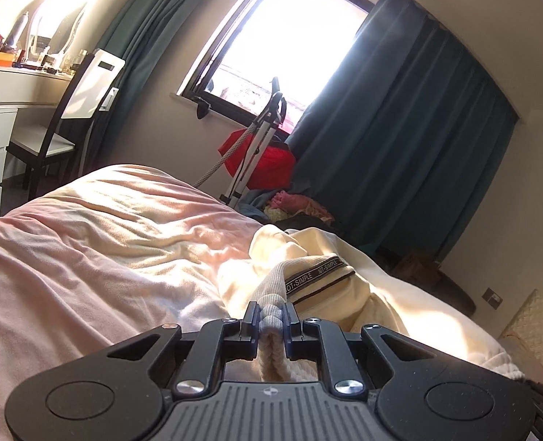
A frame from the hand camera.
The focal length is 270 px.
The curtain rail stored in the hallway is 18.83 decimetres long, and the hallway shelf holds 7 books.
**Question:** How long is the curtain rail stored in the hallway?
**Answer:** 18.83 decimetres

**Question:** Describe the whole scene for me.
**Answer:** A bedroom is seen at a tilt, with a pale pink cover spread over a bed and a crumpled cream cloth bunched up on top of it. Behind the bed are a bright window, a long dark blue-green curtain and something red, and a chair stands by a table on the left. Black gripper parts fill the bottom of the view.

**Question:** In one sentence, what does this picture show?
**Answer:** It shows a black gripper over a bed with rumpled covers, in a room with a window and a dark curtain.

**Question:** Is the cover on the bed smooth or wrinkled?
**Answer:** It is wrinkled, with soft folds running across it.

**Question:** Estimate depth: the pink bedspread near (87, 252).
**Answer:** 29.7cm.

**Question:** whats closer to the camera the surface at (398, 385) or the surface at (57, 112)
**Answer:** The surface at (398, 385).

